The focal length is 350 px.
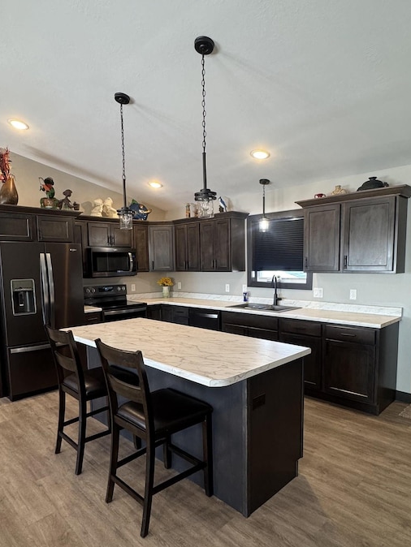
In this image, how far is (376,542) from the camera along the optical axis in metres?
1.84

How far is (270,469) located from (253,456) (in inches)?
10.7

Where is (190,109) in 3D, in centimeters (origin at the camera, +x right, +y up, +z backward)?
(-14, 148, -333)

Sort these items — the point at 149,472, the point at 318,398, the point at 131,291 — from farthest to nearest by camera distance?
the point at 131,291, the point at 318,398, the point at 149,472

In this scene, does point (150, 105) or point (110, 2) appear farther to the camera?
point (150, 105)

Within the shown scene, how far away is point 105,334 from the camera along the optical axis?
282 centimetres

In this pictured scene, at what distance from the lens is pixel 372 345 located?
3349mm

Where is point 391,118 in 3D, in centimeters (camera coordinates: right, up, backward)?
(152, 126, -302)

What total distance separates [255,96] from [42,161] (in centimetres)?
332

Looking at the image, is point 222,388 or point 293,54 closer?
point 222,388

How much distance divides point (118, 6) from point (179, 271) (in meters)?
3.89

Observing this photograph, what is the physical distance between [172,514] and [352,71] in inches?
124

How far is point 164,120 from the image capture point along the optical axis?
3608 millimetres

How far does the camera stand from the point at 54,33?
265 cm

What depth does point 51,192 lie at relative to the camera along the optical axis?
4.59 metres

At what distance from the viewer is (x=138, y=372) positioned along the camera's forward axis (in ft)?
5.98

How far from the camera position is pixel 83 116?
12.1 feet

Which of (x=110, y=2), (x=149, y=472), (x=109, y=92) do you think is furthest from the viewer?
(x=109, y=92)

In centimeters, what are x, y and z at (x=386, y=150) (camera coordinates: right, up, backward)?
(173, 117, -352)

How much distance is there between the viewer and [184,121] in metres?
3.55

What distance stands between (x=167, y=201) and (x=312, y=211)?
2754 millimetres

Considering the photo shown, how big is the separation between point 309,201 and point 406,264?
1.22 metres
